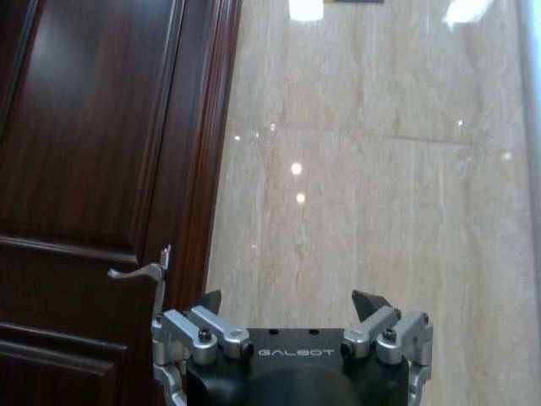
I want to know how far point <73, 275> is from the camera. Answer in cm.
Roughly 60 cm
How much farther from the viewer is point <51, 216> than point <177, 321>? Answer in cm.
Roughly 49 cm
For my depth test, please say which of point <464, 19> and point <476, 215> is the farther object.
Point <464, 19>
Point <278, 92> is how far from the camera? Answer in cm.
Roughly 52 cm
